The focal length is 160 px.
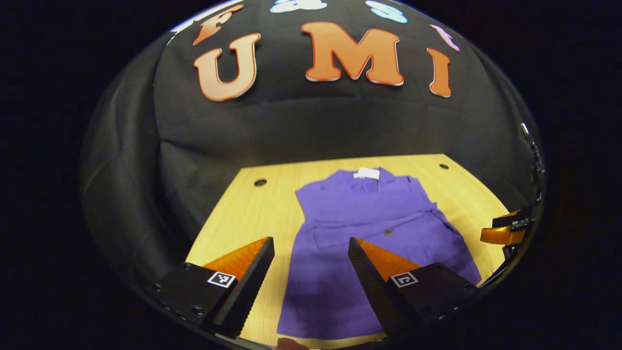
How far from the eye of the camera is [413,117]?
555mm

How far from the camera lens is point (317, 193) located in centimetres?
55.6

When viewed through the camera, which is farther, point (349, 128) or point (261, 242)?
point (349, 128)

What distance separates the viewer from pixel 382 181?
0.577 metres

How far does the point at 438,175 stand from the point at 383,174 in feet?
1.018

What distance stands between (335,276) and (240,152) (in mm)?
678

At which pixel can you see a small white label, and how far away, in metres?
(367,174), 0.616 metres

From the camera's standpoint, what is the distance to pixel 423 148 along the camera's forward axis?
0.678 meters

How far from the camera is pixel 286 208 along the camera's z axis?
0.506 m

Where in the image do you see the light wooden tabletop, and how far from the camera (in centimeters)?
[243,213], 49.5 centimeters

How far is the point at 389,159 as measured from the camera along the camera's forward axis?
2.350 ft

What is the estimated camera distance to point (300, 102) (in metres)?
0.505

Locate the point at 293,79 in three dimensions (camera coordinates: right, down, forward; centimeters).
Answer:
(-5.7, -37.2, 42.4)

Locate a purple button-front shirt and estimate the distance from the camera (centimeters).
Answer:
(374, 228), 36.8 centimeters

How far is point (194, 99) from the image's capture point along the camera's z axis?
18.02 inches

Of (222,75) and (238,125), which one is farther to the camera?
(238,125)

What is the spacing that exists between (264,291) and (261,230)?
21.4cm

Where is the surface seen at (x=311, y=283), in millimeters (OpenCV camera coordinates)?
(1, 250, 252)

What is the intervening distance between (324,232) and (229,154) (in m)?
0.599

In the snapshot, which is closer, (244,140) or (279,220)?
(279,220)
